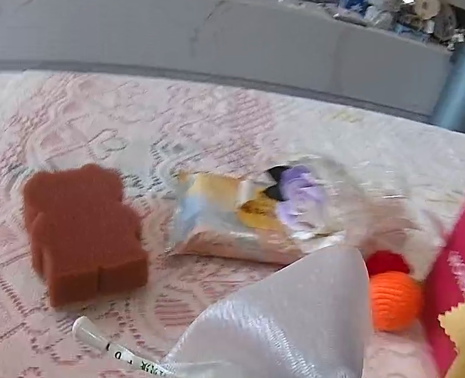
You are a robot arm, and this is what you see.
[request] In three-dimensional space, how far apart are the spot at (x=133, y=41) and the spot at (x=191, y=86)?
(1) 2.5 m
(2) 1.2 m
(3) 5.3 m
[reply] 2
[request] how far apart the spot at (x=171, y=234) and the spot at (x=53, y=66)
(1) 1.5 m
(2) 2.6 m
[reply] 1
[request] Please give distance of the spot at (x=432, y=26) from the spot at (x=288, y=26).
(1) 0.1 m
(2) 0.3 m
(3) 0.6 m
(4) 0.2 m
[reply] 3
[request] Give me the depth of the spot at (x=432, y=26).
(1) 1.1 m
(2) 1.7 m
[reply] 2
[request] What is the depth value of the spot at (x=171, y=234)?
(1) 0.3 m
(2) 0.2 m
[reply] 1
[request] depth check: the spot at (x=191, y=86) vs the spot at (x=288, y=26), which is farther
(1) the spot at (x=288, y=26)
(2) the spot at (x=191, y=86)
[reply] 1
